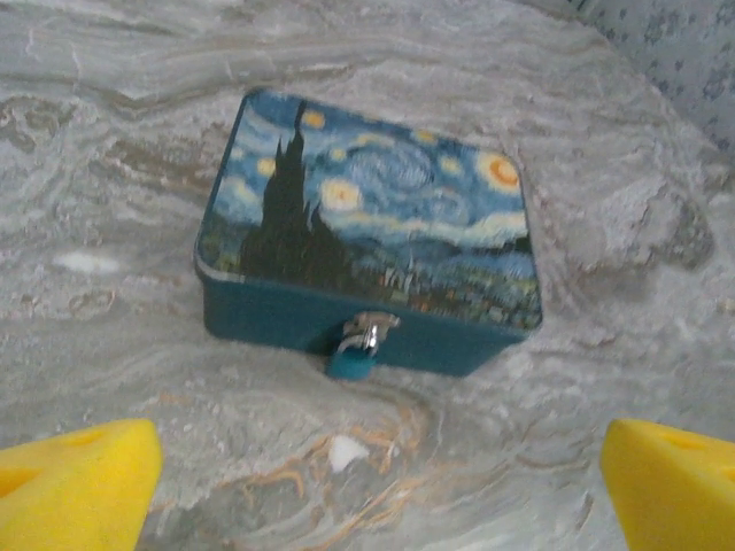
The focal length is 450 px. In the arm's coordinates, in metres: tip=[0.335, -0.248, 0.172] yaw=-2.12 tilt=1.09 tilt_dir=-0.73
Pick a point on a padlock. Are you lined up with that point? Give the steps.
Padlock: pixel (357, 348)
Where the gripper would land if it went straight down: (270, 522)
Error right in the image: about 0.033 m
Error up in the image: about 0.082 m
Image right, in the arm's axes = (cos(yaw), sin(yaw)) = (cos(-2.12), sin(-2.12)) = (-0.522, -0.853)
Image up, in the arm's axes = (-sin(yaw), cos(yaw)) = (0.853, -0.522)
Move = error right * image right + error up * image up = 0.033 * (-0.522, -0.853) + 0.082 * (0.853, -0.522) = (0.053, -0.071) m
Target = tip + move = (0.335, -0.248) + (0.053, -0.071) = (0.388, -0.319) m
Length of the move = sqrt(0.053^2 + (-0.071)^2) = 0.089 m
Lined up (within 0.02 m)? 0.089 >= 0.02, so no
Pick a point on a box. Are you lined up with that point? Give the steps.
Box: pixel (368, 207)
Where the gripper would land if it went straight down: (270, 522)
Error right in the image: about 0.023 m
Error up in the image: about 0.139 m
Image right, in the arm's axes = (cos(yaw), sin(yaw)) = (cos(-2.12), sin(-2.12)) = (-0.522, -0.853)
Image up, in the arm's axes = (-sin(yaw), cos(yaw)) = (0.853, -0.522)
Move = error right * image right + error up * image up = 0.023 * (-0.522, -0.853) + 0.139 * (0.853, -0.522) = (0.107, -0.092) m
Target = tip + move = (0.335, -0.248) + (0.107, -0.092) = (0.442, -0.340) m
Length of the move = sqrt(0.107^2 + (-0.092)^2) = 0.141 m
Lined up (within 0.02 m)? 0.141 >= 0.02, so no
